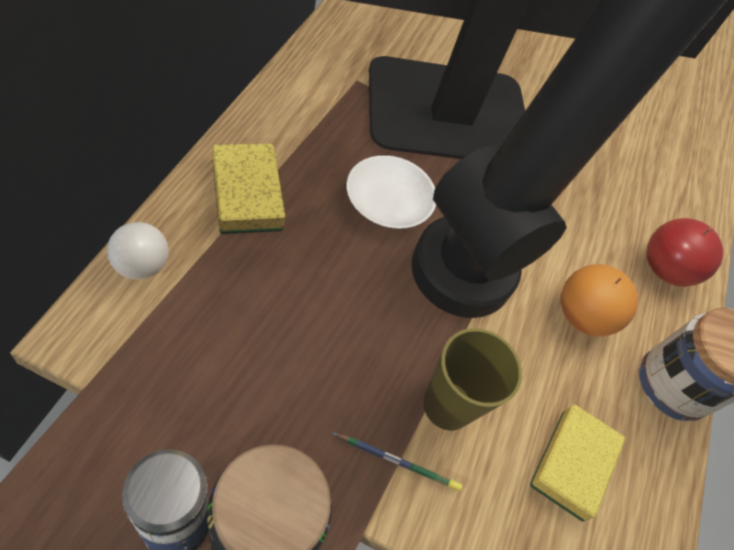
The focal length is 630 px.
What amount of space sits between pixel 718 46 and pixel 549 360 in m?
0.74

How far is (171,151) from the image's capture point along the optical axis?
123.1 cm

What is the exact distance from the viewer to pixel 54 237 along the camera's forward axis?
38.91 inches

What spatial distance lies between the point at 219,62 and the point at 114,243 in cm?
76.6

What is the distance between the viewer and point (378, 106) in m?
0.82

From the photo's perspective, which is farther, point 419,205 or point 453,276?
point 419,205

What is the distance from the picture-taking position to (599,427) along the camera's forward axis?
620 millimetres

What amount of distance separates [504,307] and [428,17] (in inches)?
19.71

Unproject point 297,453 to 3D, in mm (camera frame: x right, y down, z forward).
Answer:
(-48, 124, 437)

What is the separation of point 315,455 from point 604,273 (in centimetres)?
35.3

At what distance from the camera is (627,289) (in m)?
0.66

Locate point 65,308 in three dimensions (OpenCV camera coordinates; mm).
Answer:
(-290, 32, 604)

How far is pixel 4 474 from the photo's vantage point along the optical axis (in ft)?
3.88

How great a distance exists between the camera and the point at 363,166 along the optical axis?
0.75 m

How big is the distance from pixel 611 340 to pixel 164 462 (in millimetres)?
505

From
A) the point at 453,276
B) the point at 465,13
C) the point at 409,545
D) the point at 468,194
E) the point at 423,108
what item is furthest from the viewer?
the point at 423,108

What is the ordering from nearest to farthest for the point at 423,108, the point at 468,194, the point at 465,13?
the point at 468,194
the point at 465,13
the point at 423,108

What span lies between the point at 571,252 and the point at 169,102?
0.76 meters

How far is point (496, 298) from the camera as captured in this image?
0.66 m

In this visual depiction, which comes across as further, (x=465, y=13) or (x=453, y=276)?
(x=465, y=13)

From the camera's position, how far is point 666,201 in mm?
846

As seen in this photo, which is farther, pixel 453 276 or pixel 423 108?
pixel 423 108

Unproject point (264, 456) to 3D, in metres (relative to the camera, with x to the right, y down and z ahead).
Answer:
(-0.070, 0.124, 0.432)
